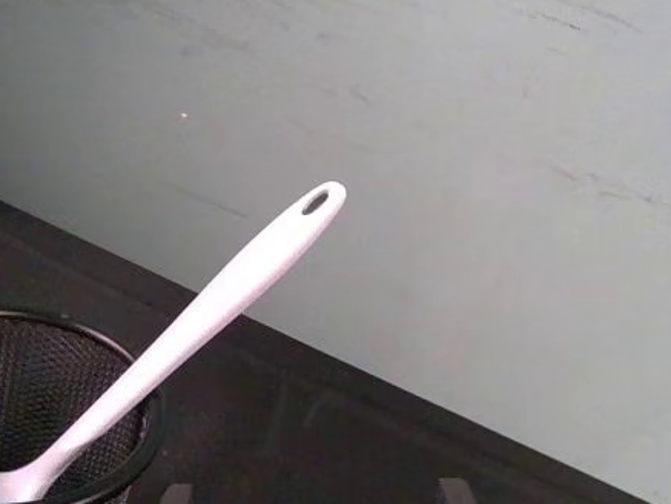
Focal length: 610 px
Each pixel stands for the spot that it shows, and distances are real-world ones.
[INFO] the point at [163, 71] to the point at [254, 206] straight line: 19.3 centimetres.
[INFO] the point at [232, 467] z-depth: 30.5 centimetres.
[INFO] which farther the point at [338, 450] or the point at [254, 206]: The point at [254, 206].
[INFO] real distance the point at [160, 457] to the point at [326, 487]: 8.9 centimetres.
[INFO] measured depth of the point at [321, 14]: 65.5 centimetres.
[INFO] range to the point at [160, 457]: 29.4 centimetres.
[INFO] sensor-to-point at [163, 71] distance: 71.1 centimetres.
